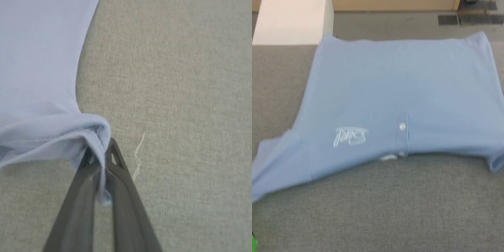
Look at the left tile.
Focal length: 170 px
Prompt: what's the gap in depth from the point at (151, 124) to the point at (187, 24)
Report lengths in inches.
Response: 2.1 in

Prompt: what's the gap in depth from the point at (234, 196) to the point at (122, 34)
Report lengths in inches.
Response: 1.1 in

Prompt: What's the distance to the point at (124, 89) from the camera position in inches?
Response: 6.5 in

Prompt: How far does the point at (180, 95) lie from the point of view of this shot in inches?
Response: 6.9 in

